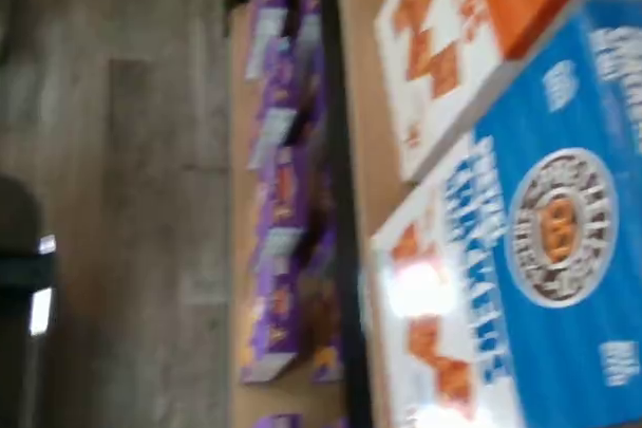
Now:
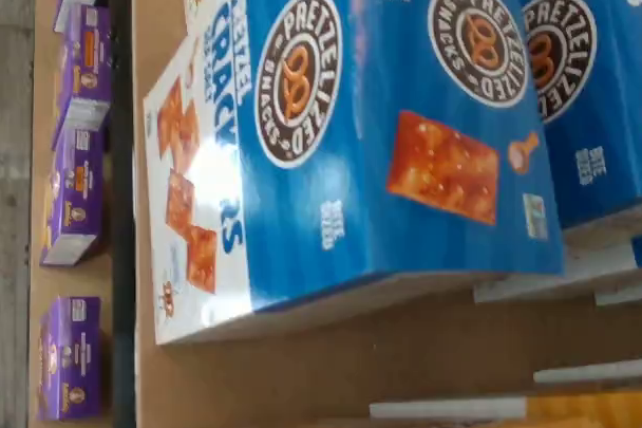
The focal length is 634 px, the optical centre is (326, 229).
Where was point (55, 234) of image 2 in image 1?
[260, 353]
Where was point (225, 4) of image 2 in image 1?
[467, 159]
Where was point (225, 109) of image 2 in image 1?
[475, 251]
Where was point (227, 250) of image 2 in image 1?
[488, 382]
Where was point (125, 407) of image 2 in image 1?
out of view
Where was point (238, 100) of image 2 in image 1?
[490, 243]
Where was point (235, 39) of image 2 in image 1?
[482, 189]
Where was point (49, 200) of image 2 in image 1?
[249, 321]
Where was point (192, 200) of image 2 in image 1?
[438, 331]
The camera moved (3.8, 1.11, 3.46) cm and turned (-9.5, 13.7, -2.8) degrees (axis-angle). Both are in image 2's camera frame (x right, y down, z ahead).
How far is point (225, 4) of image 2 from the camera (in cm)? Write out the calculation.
Same point in image 1: (467, 159)
Lens distortion: small
With the camera's turn undone = (467, 159) rotated by (9.5, -13.7, 2.8) degrees = (321, 56)
Parallax in x = 321 - 225 = 96 px
Pixels from centre = 321 - 326 = -5 px
Depth = (focal length · move right - pixels from centre · move ahead) / parallax = (634 · 3.8 - (-5) · 3.46) / 96 = (2409.2 - (-17.3)) / 96 = 2426.5 / 96 = 25.3 cm
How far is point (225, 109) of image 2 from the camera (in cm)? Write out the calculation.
Same point in image 1: (475, 251)
Lens distortion: small
With the camera's turn undone = (475, 251) rotated by (9.5, -13.7, 2.8) degrees = (322, 149)
Parallax in x = 322 - 225 = 97 px
Pixels from centre = 322 - 326 = -4 px
Depth = (focal length · move right - pixels from centre · move ahead) / parallax = (634 · 3.8 - (-4) · 3.46) / 97 = (2409.2 - (-13.84)) / 97 = 2423.04 / 97 = 25.0 cm
